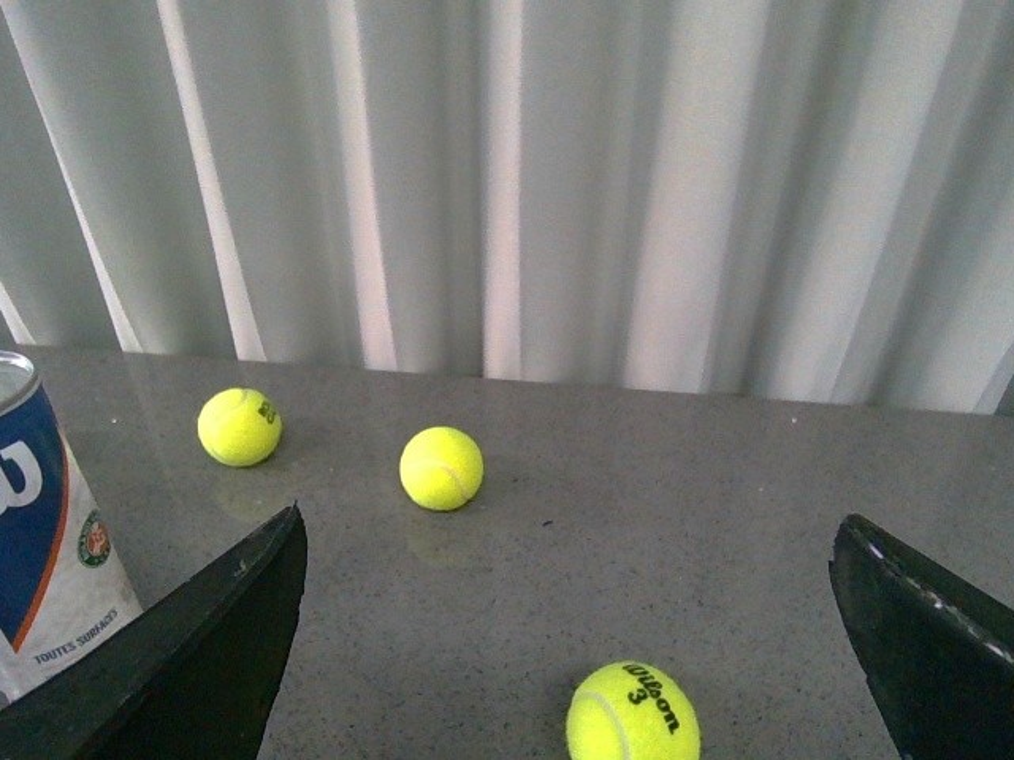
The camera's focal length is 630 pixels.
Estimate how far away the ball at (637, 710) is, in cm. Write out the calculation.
Real size ≈ 6.4 cm
Edges: (567, 710), (694, 710)
Size in pixels = 694 − 567 = 127 px
Distance from the camera = focal length × real size ÷ size in pixels = 630 × 6.4 ÷ 127 = 31.7 cm
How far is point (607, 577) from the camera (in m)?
0.46
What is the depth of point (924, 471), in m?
0.58
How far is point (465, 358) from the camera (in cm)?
73.6
